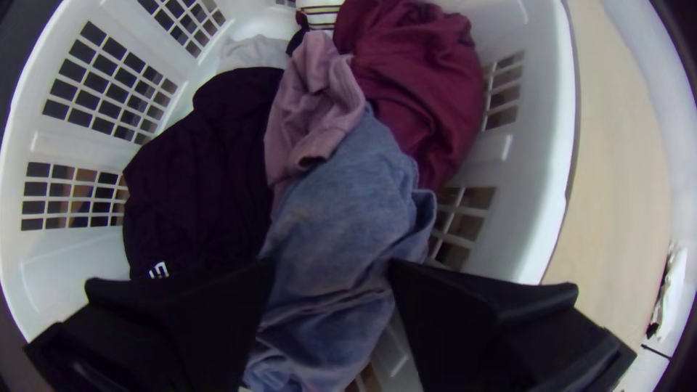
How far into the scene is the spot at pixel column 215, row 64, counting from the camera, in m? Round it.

0.31 m.

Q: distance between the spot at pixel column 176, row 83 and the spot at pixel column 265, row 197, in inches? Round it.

9 in.

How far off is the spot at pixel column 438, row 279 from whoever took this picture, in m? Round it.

0.07 m.

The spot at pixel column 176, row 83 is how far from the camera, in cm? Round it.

28 cm.

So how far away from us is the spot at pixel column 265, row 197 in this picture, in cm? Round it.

27 cm.

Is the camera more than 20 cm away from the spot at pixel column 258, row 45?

Yep.

